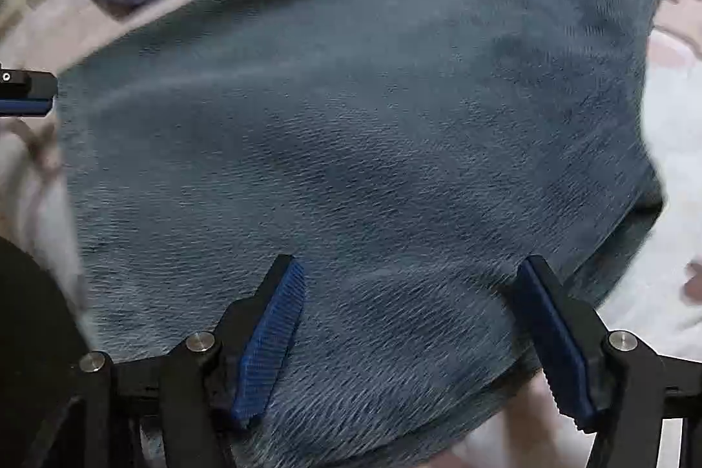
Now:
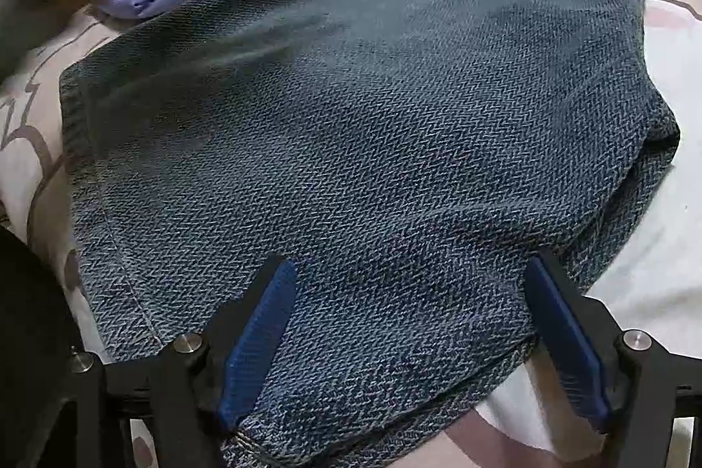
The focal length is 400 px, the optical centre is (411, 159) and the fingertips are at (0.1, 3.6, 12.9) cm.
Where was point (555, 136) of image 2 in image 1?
[547, 195]
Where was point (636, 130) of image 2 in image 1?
[625, 199]
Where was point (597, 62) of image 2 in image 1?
[595, 119]
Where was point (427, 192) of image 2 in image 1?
[418, 246]
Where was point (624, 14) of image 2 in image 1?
[628, 66]
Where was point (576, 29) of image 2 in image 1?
[577, 77]
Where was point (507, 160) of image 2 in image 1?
[498, 219]
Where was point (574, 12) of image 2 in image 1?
[576, 55]
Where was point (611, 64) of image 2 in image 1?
[609, 123]
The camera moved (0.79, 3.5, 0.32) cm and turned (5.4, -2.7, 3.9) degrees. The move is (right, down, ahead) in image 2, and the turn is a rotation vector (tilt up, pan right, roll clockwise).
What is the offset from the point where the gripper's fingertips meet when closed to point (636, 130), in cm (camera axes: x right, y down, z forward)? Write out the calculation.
Same point in image 1: (625, 199)
Lens distortion: too large to triangulate
Estimated depth: about 13.0 cm
Right of the camera: about 8.3 cm
Down from the camera: about -1.1 cm
From the fingertips = (right, down, depth) - fingertips = (8.3, -1.1, 13.0) - (0.1, 3.6, 12.9) = (8.2, -4.7, 0.1) cm
Would closing now pinch that exact spot? no
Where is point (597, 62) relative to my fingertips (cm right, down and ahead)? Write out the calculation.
Same point in image 1: (595, 119)
Lens distortion: too large to triangulate
Estimated depth: about 16.2 cm
Right of the camera: about 8.3 cm
Down from the camera: about -4.4 cm
From the fingertips = (right, down, depth) - fingertips = (8.3, -4.4, 16.2) - (0.1, 3.6, 12.9) = (8.2, -8.0, 3.3) cm
Would closing now pinch that exact spot? no
